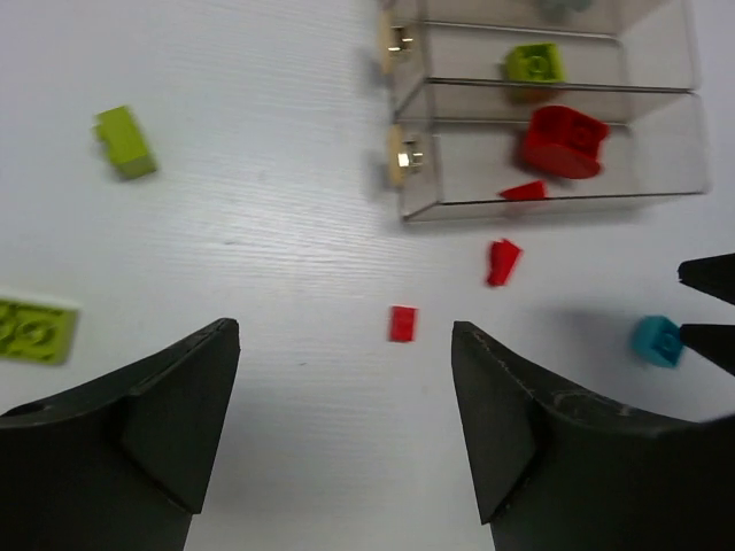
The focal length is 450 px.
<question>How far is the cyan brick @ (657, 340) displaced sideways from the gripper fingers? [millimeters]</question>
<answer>For the cyan brick @ (657, 340): 244 mm right.</answer>
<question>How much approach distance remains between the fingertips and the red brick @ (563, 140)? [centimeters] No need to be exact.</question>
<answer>Still 20 cm.</answer>
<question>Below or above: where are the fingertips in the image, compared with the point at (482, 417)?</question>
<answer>The fingertips appear above the point at (482, 417) in the image.</answer>
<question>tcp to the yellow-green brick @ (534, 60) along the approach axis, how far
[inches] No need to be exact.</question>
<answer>That'd be 11 in.</answer>
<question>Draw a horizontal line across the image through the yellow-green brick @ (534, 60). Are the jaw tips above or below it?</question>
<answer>In the image, the jaw tips are below the yellow-green brick @ (534, 60).</answer>
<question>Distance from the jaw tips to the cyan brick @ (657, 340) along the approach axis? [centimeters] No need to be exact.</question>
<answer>About 11 cm.</answer>
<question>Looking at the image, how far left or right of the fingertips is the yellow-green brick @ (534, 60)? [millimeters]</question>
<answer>Looks like 141 mm right.</answer>
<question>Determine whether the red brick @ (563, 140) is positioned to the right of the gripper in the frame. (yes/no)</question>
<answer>Yes.</answer>
